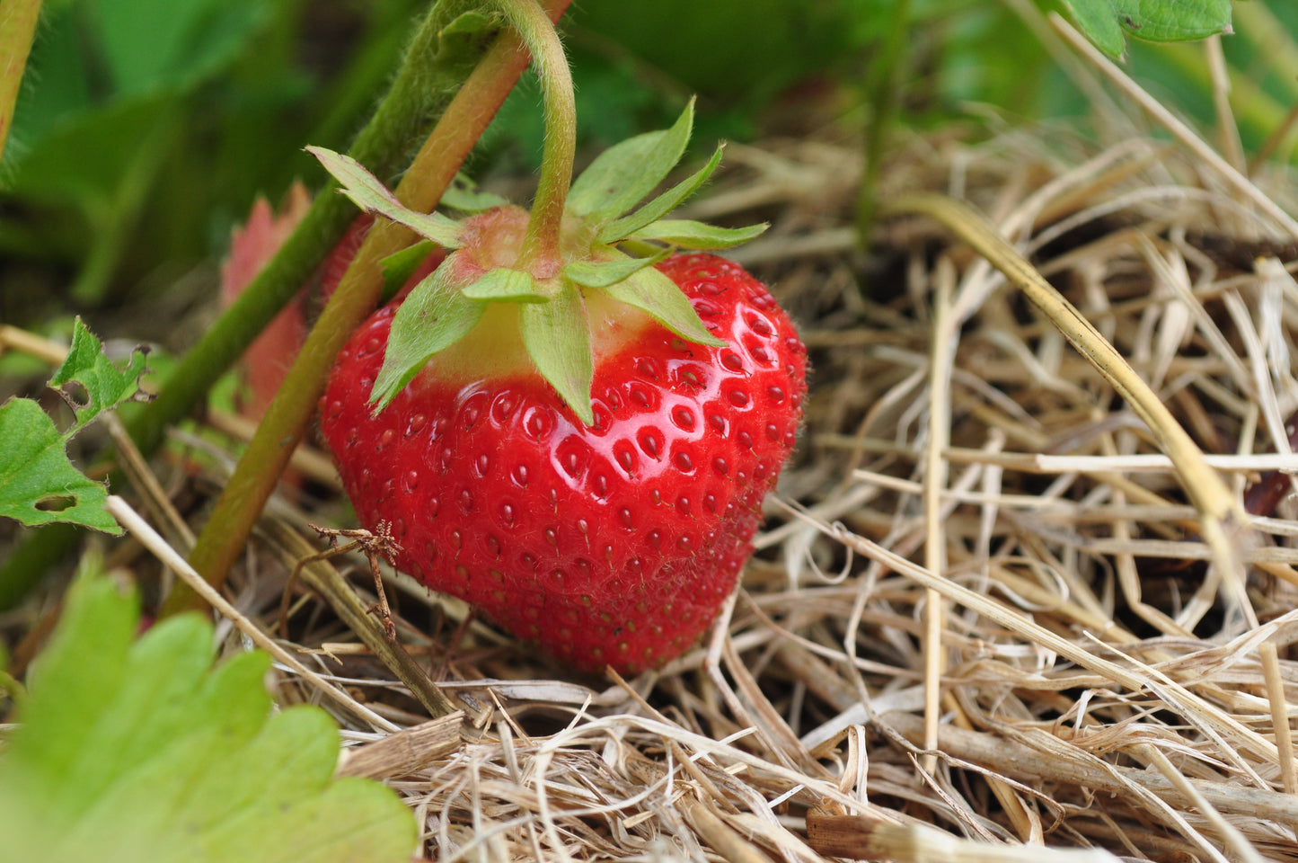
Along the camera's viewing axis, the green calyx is 4.0 inches out.
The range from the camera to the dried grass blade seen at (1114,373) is 4.3 inches.
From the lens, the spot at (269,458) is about 4.5 inches away.
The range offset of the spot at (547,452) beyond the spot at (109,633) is 0.9 inches.
